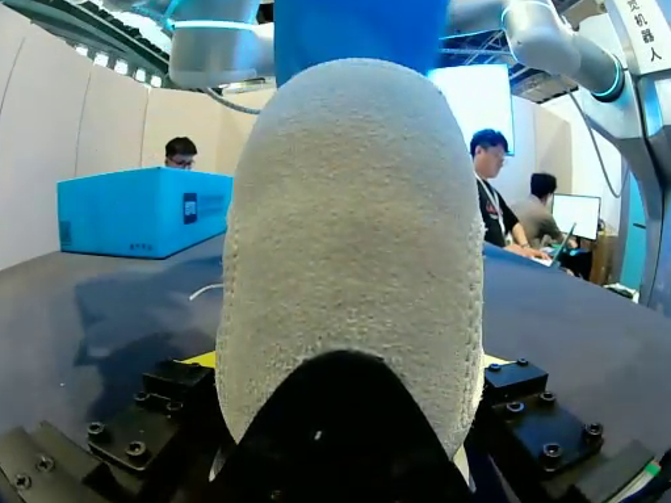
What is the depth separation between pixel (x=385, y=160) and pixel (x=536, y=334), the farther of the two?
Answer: 115 mm.
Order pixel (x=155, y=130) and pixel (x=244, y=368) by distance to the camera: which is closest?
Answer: Pixel (x=244, y=368).
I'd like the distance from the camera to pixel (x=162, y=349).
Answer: 152 mm.
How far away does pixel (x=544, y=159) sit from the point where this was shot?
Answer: 1978 mm.
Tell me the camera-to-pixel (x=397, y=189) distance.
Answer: 59 mm.
